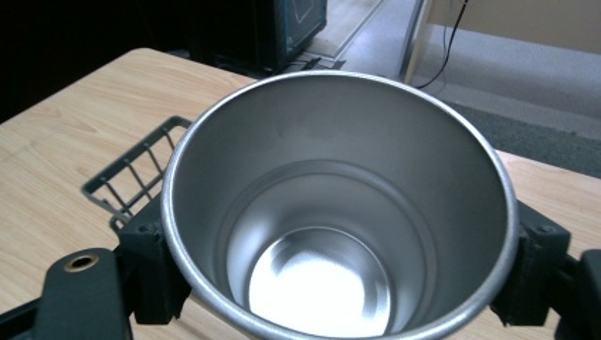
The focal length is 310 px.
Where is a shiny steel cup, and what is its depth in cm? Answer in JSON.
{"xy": [339, 201], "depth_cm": 12.2}
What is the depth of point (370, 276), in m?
0.114
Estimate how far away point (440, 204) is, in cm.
9.1
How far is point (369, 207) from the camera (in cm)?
11.7
